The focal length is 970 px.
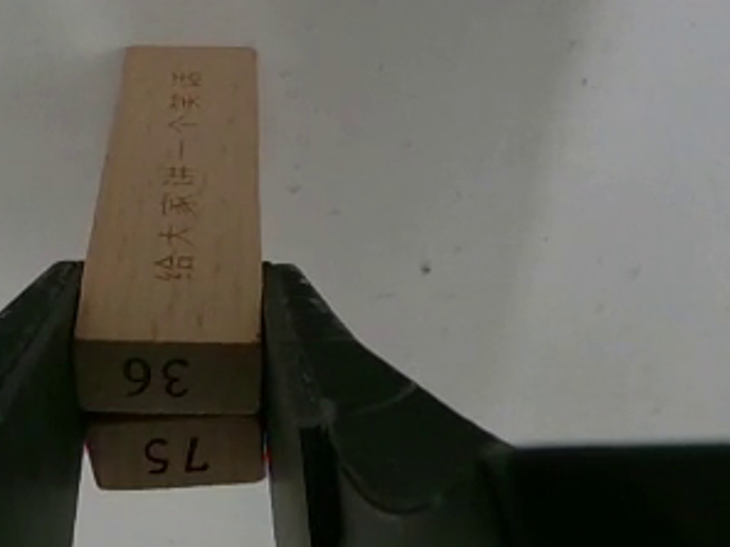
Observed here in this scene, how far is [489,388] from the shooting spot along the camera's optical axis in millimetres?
250

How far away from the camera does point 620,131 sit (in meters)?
0.200

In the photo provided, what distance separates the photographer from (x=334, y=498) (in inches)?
2.43

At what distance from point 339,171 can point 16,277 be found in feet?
0.247

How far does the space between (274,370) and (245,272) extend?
0.076 ft

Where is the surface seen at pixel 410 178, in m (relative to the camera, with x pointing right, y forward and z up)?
(0.009, 0.201, 0.020)

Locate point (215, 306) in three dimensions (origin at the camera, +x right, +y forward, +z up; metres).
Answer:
(-0.019, 0.125, -0.004)

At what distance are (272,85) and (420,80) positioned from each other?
0.028 metres

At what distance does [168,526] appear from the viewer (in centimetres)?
27.6

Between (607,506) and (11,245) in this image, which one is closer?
(607,506)

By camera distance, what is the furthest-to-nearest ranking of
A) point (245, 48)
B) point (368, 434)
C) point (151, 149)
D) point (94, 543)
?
point (94, 543) → point (245, 48) → point (151, 149) → point (368, 434)

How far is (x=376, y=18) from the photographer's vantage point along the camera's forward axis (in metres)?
0.175

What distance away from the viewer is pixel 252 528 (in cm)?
28.1

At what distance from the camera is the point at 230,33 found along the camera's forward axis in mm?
173

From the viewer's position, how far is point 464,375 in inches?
9.67

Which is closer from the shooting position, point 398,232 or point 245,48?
point 245,48

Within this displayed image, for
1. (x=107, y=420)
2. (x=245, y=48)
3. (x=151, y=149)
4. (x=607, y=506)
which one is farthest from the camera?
(x=245, y=48)

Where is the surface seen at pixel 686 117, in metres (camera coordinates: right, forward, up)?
(0.063, 0.200, 0.031)

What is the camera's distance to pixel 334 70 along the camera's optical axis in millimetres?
182

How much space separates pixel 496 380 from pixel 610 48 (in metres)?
0.093

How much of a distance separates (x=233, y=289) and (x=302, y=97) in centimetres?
6.8
